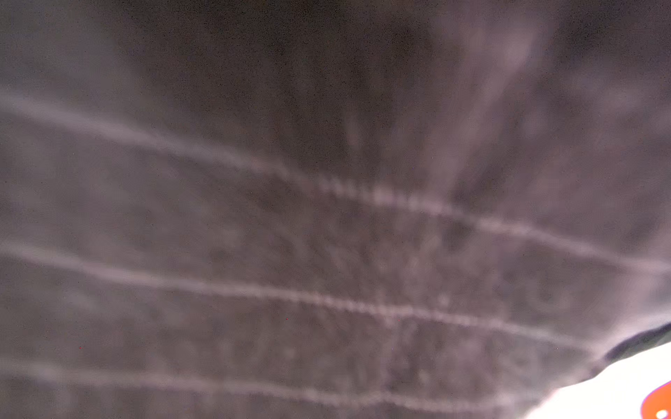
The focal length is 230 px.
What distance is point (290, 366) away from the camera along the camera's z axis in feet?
0.127

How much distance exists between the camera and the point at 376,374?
5.0 cm

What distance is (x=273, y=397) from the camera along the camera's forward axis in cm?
4.5

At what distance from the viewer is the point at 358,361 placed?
4.1cm

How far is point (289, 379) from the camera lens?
0.040 metres

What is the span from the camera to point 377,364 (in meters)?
0.042
